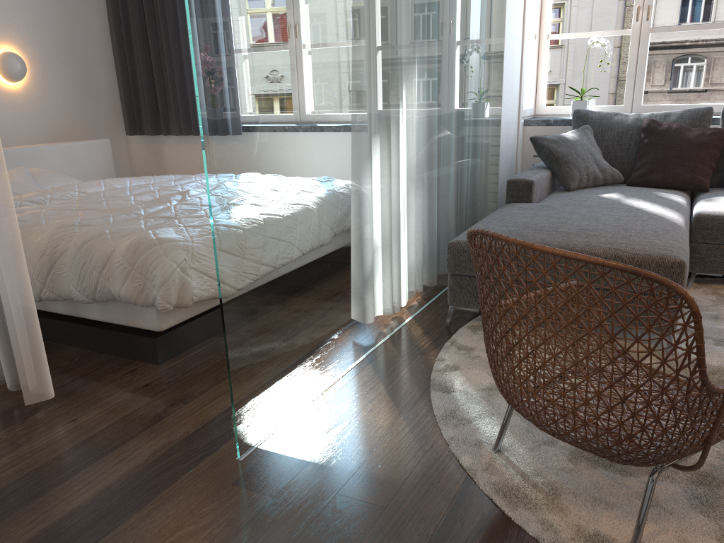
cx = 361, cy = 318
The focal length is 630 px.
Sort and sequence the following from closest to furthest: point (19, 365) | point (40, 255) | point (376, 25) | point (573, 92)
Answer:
point (19, 365) → point (376, 25) → point (40, 255) → point (573, 92)

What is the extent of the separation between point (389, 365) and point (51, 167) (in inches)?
126

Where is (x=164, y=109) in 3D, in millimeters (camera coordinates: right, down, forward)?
(-1571, -1664, 4971)

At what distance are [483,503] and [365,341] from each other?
1060mm

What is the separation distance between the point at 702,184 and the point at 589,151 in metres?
0.67

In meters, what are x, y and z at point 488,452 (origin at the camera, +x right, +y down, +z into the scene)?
(0.38, 0.40, 1.88)

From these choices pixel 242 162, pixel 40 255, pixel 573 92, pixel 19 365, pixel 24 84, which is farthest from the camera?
pixel 573 92

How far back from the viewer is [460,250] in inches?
108

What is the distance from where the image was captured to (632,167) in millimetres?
3921

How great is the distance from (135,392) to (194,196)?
1.29 m

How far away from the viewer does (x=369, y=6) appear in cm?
226

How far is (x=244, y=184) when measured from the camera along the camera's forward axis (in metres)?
1.75

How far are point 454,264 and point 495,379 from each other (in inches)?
44.6

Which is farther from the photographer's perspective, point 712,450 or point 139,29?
point 139,29

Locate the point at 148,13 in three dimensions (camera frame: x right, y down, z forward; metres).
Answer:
(-1.62, -2.32, 4.75)

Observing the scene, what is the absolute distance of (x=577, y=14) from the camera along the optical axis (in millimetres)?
54658

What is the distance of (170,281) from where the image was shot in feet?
7.91

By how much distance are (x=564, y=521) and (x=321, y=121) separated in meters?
1.42

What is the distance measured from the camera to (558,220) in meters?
2.92

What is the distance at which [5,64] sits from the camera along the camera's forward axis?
4.34m

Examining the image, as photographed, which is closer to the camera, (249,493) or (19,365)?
(249,493)

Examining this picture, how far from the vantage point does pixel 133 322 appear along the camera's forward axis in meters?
2.57

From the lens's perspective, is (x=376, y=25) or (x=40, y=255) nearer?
(x=376, y=25)
